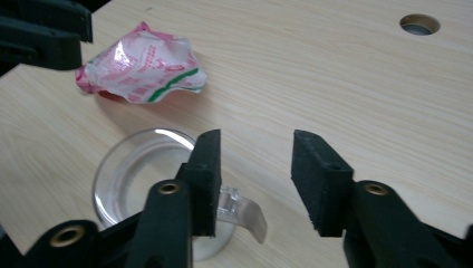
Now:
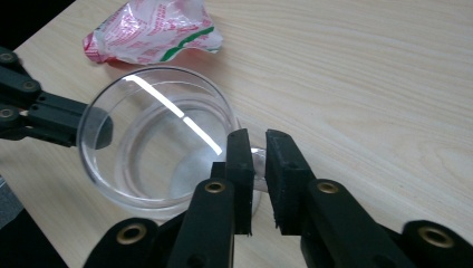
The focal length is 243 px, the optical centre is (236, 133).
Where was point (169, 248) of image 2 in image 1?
on the gripper
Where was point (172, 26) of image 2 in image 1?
[160, 64]
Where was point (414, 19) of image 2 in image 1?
[370, 68]
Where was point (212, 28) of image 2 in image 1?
[197, 69]
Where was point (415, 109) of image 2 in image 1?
[369, 147]
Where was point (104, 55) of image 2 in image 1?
[95, 86]
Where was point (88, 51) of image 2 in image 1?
[80, 82]
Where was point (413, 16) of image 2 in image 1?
[369, 65]
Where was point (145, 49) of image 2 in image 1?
[135, 87]
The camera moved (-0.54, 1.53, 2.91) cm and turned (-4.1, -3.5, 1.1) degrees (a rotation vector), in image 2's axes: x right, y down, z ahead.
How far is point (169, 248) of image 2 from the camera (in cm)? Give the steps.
In image 1: it moves with the camera, so can't triangulate
Depth by eye ≈ 6.0 cm
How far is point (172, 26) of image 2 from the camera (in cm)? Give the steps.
In image 1: (160, 64)
Lens distortion: small
Corrected for the turn = (160, 64) rotated by (4.1, 3.5, -1.1) degrees = (173, 48)
Parallax in y = 48 − 26 = 22 px
Pixels from centre = 48 − 133 = -85 px
Depth = (focal length × move down − pixels from centre × move ahead) ÷ parallax = (243 × 1.53 − (-85) × 2.91) ÷ 22 = (371.79 − (-247.35)) ÷ 22 = 619.14 ÷ 22 = 28.1 cm
